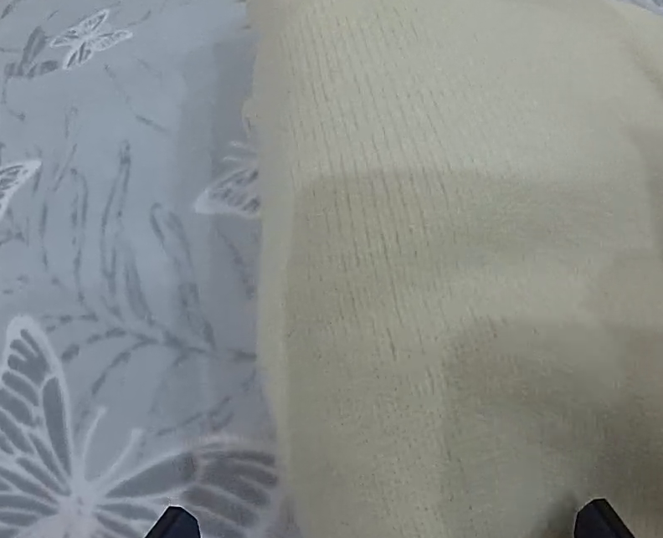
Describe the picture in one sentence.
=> A cream, ribbed piece of fabric lies on a grey cloth patterned with white butterflies and leafy sprigs, with two dark gripper tips at the bottom edge.
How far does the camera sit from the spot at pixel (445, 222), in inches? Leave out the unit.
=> 5.0
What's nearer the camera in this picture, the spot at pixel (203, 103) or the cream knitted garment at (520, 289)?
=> cream knitted garment at (520, 289)
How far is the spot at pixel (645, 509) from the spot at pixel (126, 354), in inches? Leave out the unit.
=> 7.4
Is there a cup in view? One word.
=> No
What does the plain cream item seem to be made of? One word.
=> Fabric
